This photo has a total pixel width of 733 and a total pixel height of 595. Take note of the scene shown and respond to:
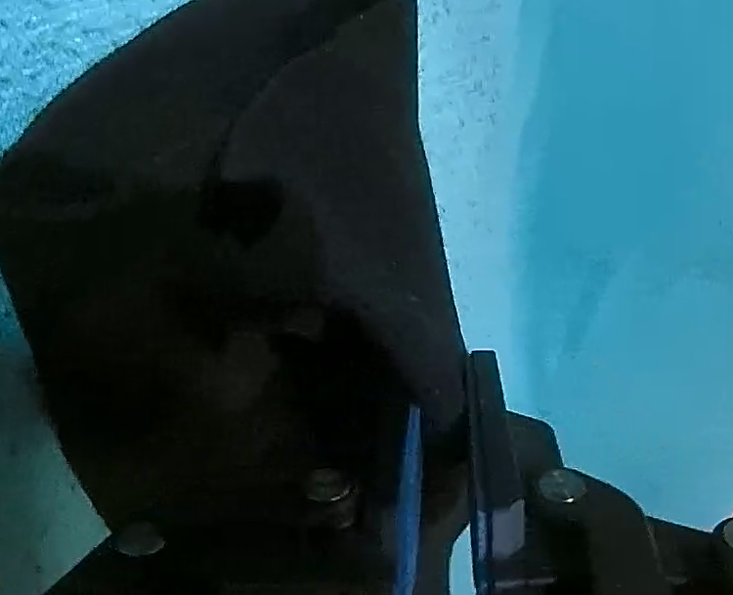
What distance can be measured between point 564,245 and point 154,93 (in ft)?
2.11

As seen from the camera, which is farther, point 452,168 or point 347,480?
point 452,168

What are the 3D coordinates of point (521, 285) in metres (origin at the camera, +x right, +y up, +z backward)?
(0.190, 0.013, -0.730)

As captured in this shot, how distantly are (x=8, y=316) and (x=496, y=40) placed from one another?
1.413ft

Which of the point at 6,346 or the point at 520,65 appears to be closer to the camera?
the point at 6,346

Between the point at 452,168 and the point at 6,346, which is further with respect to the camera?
the point at 452,168

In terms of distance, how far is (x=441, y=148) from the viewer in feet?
1.06

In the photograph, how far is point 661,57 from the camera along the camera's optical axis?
1.726 ft

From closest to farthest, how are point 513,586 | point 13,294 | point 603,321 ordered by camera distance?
1. point 513,586
2. point 13,294
3. point 603,321

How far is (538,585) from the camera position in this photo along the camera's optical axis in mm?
69

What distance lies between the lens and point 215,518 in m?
0.08

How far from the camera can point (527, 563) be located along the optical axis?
7.1 cm

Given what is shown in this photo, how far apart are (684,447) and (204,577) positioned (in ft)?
3.23

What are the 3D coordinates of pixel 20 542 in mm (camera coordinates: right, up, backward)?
(-72, -52, -102)

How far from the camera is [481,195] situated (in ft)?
1.46

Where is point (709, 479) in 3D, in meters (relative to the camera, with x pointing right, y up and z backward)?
(0.586, -0.343, -0.914)

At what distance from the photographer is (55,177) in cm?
8.9

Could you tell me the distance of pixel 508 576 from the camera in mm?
70

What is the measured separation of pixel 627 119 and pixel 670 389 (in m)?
0.42

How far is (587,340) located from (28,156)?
0.77 metres

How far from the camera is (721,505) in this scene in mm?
962

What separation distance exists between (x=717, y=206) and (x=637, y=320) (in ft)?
0.62

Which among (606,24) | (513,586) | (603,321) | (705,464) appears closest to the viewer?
(513,586)
